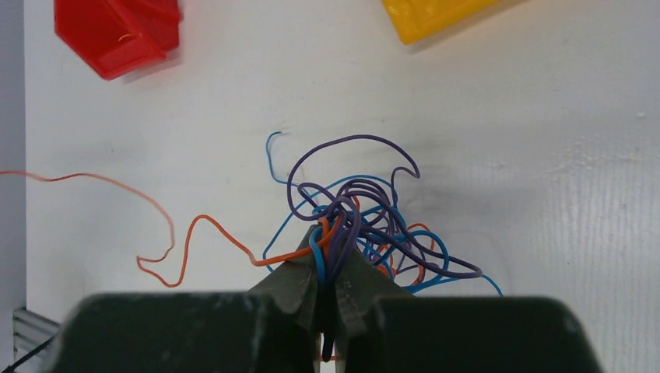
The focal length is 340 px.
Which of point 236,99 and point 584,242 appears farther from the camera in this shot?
point 236,99

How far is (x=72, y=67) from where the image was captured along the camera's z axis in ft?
1.693

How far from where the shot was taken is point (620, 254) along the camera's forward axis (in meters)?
0.195

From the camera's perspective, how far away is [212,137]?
0.366 m

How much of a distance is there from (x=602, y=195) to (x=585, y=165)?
0.020 metres

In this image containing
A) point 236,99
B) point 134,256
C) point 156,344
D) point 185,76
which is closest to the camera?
point 156,344

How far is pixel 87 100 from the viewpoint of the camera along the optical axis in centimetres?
50.1

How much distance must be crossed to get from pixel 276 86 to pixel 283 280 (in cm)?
26.9

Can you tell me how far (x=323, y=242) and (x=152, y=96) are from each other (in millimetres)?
396

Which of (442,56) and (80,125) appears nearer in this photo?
(442,56)

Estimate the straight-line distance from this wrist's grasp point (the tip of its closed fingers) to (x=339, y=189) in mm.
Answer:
124

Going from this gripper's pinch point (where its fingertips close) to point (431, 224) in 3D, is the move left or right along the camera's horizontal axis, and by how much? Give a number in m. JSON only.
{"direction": "right", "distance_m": 0.080}

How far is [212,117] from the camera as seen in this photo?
0.367 m

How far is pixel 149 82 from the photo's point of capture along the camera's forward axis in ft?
1.393

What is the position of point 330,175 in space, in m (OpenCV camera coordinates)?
(0.004, -0.009, 0.293)

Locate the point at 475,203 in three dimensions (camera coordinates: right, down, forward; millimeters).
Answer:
(105, 13, 235)

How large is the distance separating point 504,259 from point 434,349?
229mm

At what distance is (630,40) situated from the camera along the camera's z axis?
0.194 m

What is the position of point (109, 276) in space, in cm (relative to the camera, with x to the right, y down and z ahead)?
(-30.5, 12.9, 47.3)

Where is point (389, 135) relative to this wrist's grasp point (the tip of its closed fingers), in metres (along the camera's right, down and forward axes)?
(0.052, -0.057, 0.117)

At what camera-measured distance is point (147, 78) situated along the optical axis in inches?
16.77

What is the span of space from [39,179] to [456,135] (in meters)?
0.686

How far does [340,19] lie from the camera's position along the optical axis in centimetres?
28.9

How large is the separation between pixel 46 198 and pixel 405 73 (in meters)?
0.634

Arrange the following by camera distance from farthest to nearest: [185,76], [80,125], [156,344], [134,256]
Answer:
1. [80,125]
2. [134,256]
3. [185,76]
4. [156,344]

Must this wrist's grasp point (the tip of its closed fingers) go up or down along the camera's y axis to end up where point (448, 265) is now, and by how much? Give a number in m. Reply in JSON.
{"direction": "down", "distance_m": 0.041}

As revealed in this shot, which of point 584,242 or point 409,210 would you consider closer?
point 584,242
